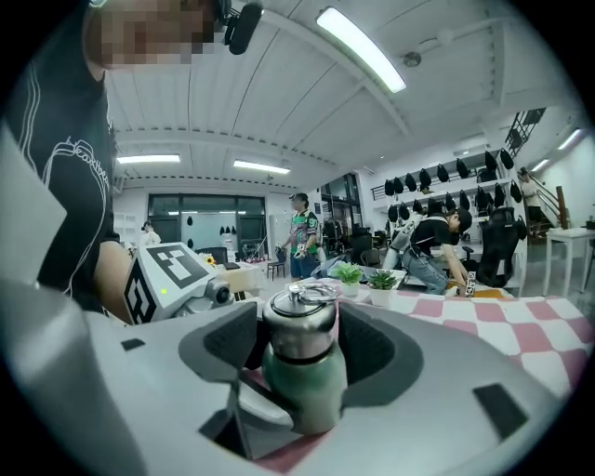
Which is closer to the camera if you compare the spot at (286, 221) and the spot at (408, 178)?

spot at (408, 178)

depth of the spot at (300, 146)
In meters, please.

2.53

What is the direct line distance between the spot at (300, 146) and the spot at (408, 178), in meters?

2.02

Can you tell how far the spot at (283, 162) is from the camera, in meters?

3.06

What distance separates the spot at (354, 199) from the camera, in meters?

5.15

